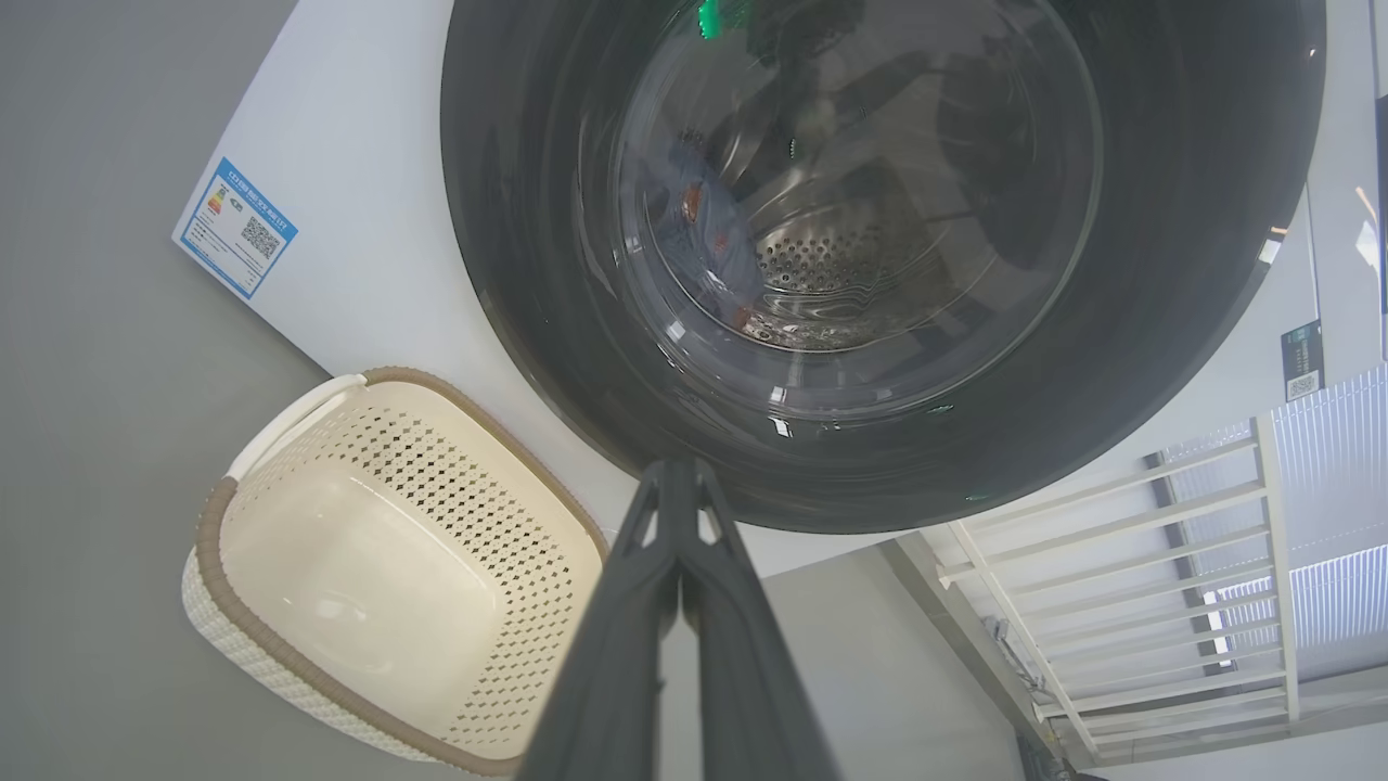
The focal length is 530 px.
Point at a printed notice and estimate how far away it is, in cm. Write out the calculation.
Location: (239, 234)
Endpoints: (201, 199), (274, 261)
Apparent size = √((274 - 201)² + (261 - 199)²) = 96 px
True size ≈ 7.0 cm
Distance from the camera = focal length × true size / apparent size = 530 × 7.0 / 96 = 38.6 cm
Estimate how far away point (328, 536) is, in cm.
44.2
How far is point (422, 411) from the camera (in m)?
0.441
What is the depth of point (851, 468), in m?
0.398
